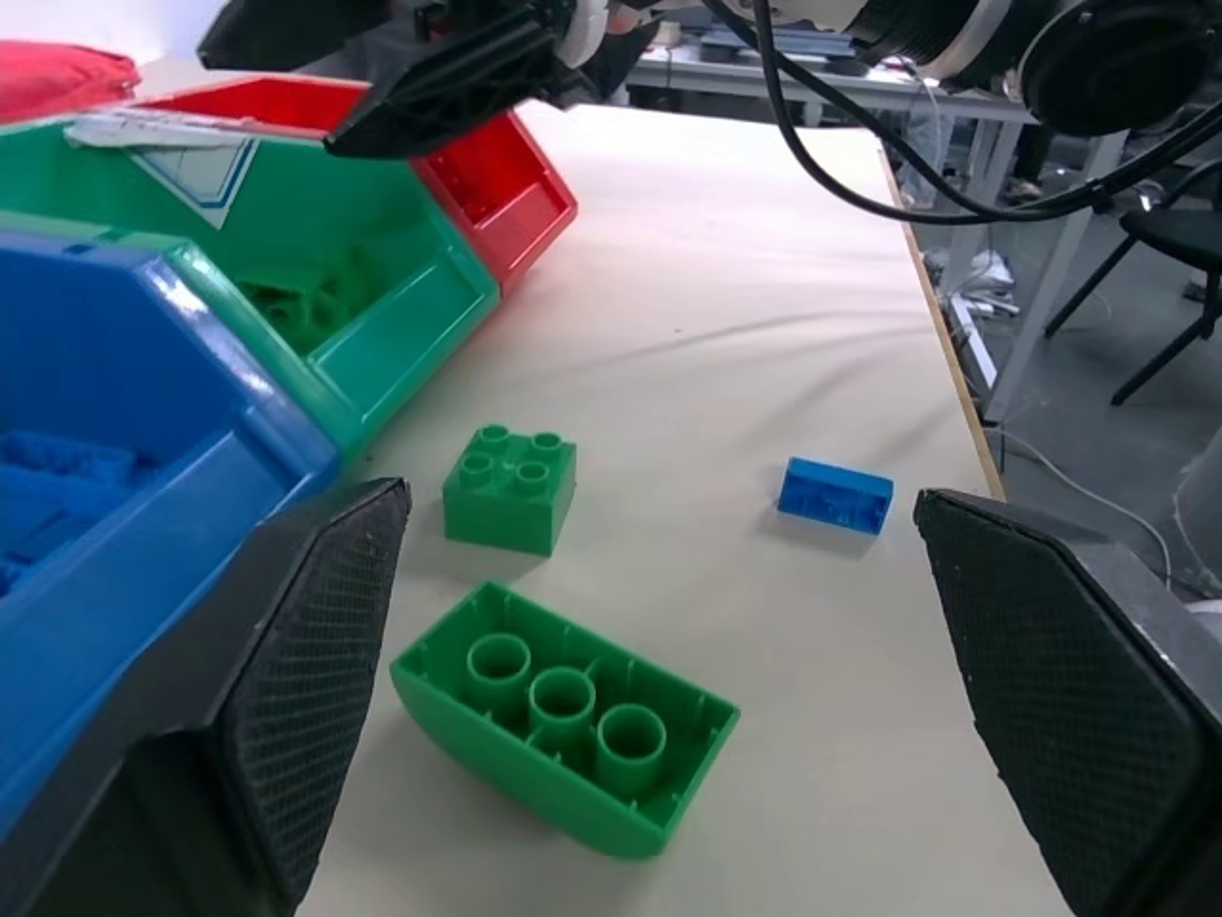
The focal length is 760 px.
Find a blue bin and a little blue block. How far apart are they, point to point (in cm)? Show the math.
Blue bin: at (205, 447), depth ≈ 16.7 cm
Little blue block: at (821, 491), depth ≈ 22.8 cm
Gap across the image ≈ 15.5 cm
Depth gap = 22.8 - 16.7 = 6.1 cm
Total distance = √(gap across the image² + depth gap²) = √(15.5² + 6.1²) = 16.7 cm
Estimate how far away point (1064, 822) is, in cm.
7.0
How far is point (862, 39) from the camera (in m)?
0.294
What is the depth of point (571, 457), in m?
0.225
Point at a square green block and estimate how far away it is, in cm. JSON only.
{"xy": [506, 495], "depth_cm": 20.7}
